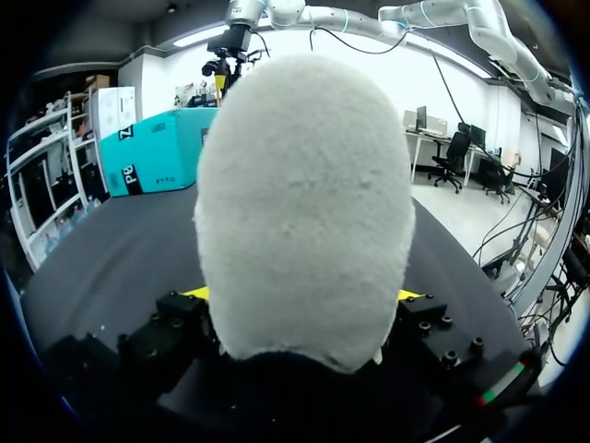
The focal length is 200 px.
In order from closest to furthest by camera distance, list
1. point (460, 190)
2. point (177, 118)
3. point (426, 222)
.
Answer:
point (426, 222)
point (177, 118)
point (460, 190)

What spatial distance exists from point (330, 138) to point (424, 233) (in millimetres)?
207

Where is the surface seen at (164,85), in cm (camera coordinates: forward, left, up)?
(239.2, 259.6, 252.9)

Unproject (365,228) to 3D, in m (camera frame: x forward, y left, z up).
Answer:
(0.045, -0.016, -0.003)

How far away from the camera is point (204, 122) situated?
369mm

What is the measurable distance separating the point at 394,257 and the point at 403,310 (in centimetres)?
3.9

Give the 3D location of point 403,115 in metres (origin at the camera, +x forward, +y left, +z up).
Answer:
(2.706, -1.812, 1.763)

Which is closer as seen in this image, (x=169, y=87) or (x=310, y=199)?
(x=310, y=199)

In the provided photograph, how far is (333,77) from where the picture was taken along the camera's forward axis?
0.130 ft

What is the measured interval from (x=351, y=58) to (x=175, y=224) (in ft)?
11.41

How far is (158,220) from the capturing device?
0.23 metres

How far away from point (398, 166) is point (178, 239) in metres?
0.22

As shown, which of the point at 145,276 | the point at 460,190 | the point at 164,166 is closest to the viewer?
the point at 145,276

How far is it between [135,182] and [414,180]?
3.27 metres

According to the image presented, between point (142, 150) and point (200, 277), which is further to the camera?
point (142, 150)

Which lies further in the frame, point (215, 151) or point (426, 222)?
point (426, 222)

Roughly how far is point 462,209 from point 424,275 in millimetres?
2631

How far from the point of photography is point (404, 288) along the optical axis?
5.02 inches

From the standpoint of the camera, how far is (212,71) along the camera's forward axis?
1.79 metres

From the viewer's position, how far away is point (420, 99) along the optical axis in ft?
8.33

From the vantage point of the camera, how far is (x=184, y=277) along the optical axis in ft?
0.46

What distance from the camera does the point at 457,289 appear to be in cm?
11.5

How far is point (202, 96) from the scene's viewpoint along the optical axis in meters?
2.22
